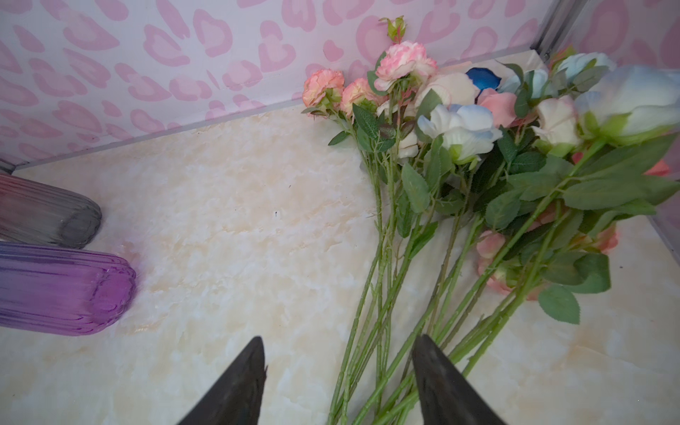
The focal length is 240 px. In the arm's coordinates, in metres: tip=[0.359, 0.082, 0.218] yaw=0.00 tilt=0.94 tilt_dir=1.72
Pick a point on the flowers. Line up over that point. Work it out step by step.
Flowers: pixel (441, 206)
Going straight down, the gripper lands at: (369, 342)
Offset right in the image ≈ 0.099 m
Offset up in the image ≈ 0.139 m
Image right, in the arm's axes = (cos(yaw), sin(yaw)) = (cos(0.00), sin(0.00)) = (1.000, 0.000)
Image up, in the arm's axes = (-sin(yaw), cos(yaw)) = (0.000, 1.000)
Move = offset right × image right + offset up × image up = 0.099 × (1.000, 0.000) + 0.139 × (0.000, 1.000) = (0.099, 0.139) m
New position = tip + move = (0.359, 0.082) + (0.099, 0.139) = (0.458, 0.221) m
Length of the move = √(0.099² + 0.139²) = 0.171 m
Lined up before the move (within 0.02 m)? 0.171 ≥ 0.02, so no
